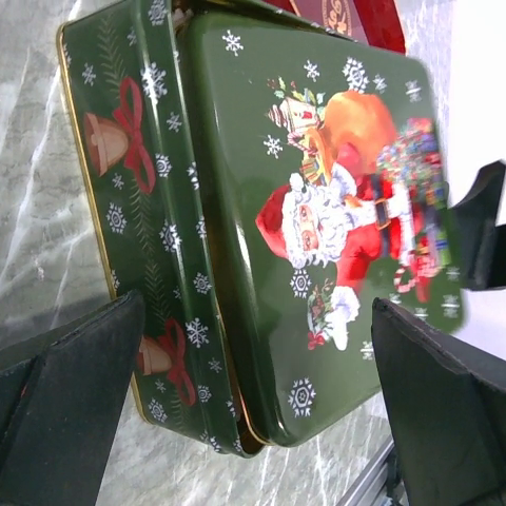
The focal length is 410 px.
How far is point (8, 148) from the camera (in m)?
0.132
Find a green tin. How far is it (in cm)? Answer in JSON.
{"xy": [266, 179], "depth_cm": 14.8}
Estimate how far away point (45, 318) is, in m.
0.144
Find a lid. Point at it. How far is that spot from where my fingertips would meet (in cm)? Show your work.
Where the fingertips would meet: at (256, 304), depth ≈ 14.9 cm
Lid: at (314, 137), depth ≈ 17.2 cm
Forward = object depth − fingertip depth = 17.2 − 14.9 = 2.3 cm
Right of the fingertips ≈ 2.3 cm
Down from the fingertips ≈ -6.7 cm
Distance = √(forward² + right² + down²) = √(2.3² + 2.3² + (-6.7)²) = 7.4 cm
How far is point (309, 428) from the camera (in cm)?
15.8
